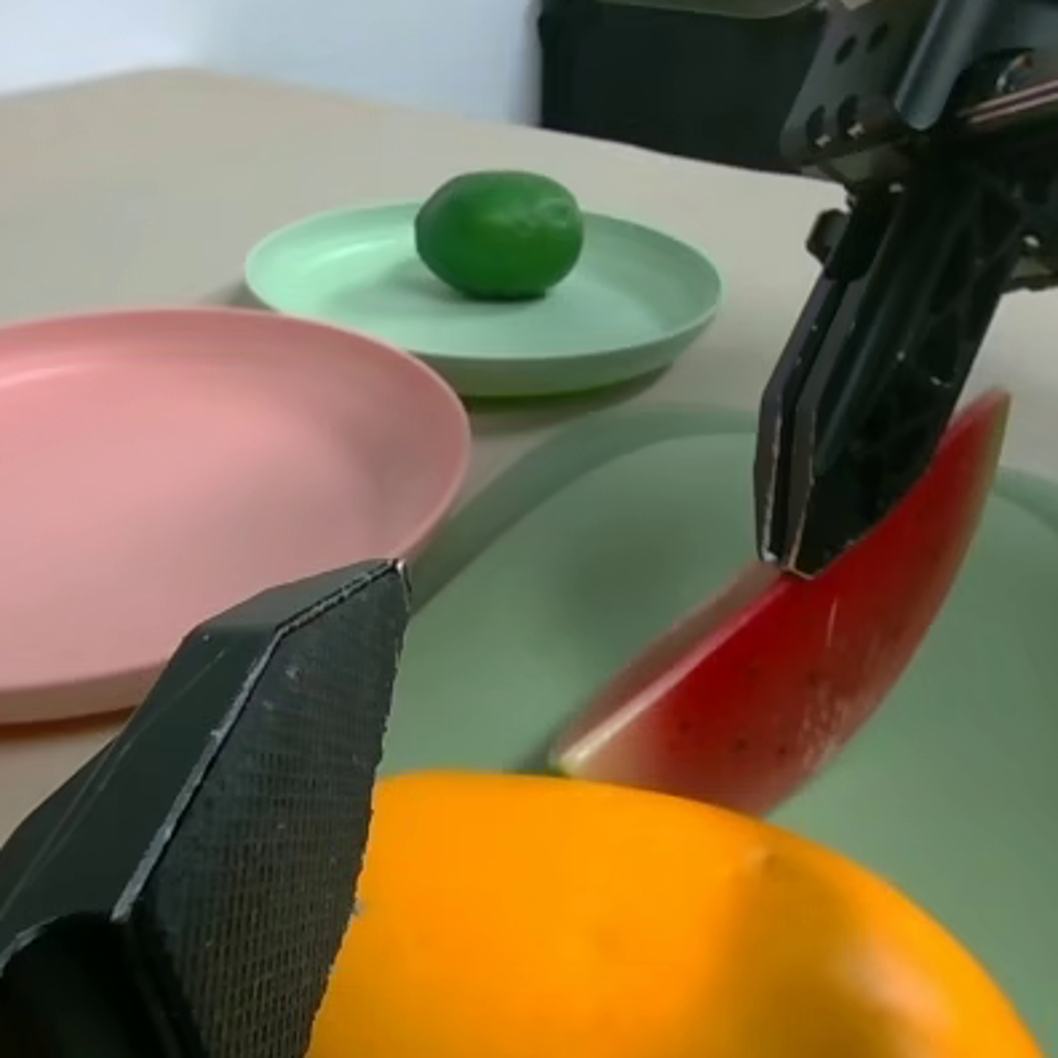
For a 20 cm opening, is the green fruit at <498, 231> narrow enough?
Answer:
yes
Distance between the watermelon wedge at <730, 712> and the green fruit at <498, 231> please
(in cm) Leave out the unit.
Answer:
29.4
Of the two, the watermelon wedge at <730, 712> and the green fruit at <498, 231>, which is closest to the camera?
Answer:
watermelon wedge
